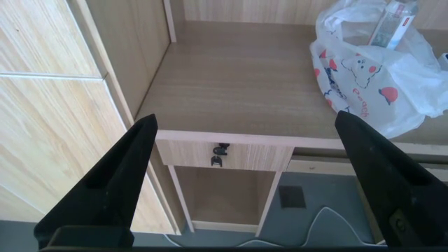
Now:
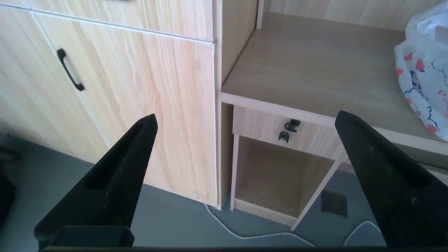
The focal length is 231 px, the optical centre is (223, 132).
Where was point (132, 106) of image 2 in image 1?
[37, 157]
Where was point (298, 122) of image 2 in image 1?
[227, 145]
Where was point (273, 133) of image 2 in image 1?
[205, 158]
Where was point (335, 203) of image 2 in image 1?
[293, 197]
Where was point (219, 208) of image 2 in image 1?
[179, 234]
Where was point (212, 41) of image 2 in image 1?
[101, 77]
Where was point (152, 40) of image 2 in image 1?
[26, 85]
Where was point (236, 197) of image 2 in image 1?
[192, 219]
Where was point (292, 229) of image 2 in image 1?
[256, 235]
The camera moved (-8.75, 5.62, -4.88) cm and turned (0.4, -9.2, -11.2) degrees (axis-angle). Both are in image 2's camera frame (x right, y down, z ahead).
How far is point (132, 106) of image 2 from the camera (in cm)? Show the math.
In image 1: (37, 157)
Lens distortion: small
Without the rotation = (37, 157) rotated by (-0.4, 9.2, 11.2) degrees = (90, 126)
Parallax in x = 90 - 132 = -42 px
Pixels from centre = 90 - 223 = -133 px
Depth = (focal length * move right - pixels from centre * move ahead) / parallax = (231 * (-8.75) - (-133) * (-4.88)) / (-42) = (-2021.25 - 649.04) / (-42) = -2670.29 / (-42) = 63.6 cm
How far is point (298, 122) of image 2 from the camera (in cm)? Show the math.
In image 1: (227, 145)
Lens distortion: small
Without the rotation = (227, 145) rotated by (-0.4, 9.2, 11.2) degrees = (261, 151)
Parallax in x = 261 - 298 = -37 px
Pixels from centre = 261 - 223 = 38 px
Depth = (focal length * move right - pixels from centre * move ahead) / parallax = (231 * (-8.75) - 38 * (-4.88)) / (-37) = (-2021.25 - (-185.44)) / (-37) = -1835.81 / (-37) = 49.6 cm
